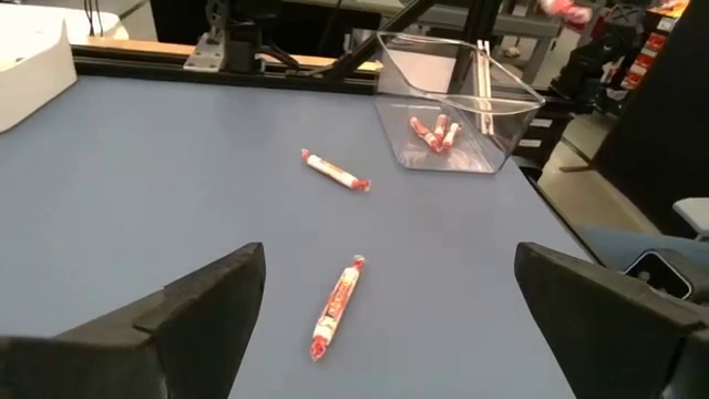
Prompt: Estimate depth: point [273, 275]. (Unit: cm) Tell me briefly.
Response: Roughly 27.8 centimetres.

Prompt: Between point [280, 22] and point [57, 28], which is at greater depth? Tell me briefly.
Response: Farther: point [280, 22]

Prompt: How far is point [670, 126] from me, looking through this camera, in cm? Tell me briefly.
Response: Maybe 179.2 centimetres.

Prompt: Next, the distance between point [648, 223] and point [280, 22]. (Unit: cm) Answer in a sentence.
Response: My estimate is 208.8 centimetres.

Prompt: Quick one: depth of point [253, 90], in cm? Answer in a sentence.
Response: That's 54.0 centimetres.

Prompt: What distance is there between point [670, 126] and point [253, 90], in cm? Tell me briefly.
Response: Around 215.4 centimetres.

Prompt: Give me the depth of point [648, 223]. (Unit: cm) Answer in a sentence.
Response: That's 188.5 centimetres.

